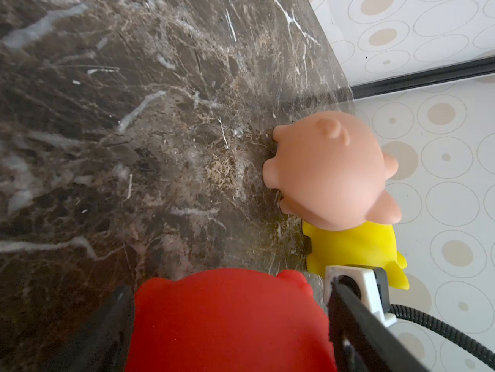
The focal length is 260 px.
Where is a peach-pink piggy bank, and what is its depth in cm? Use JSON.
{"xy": [329, 169], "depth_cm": 22.0}
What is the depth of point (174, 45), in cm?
17.0
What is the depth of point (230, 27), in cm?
23.0
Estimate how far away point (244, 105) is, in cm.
24.0
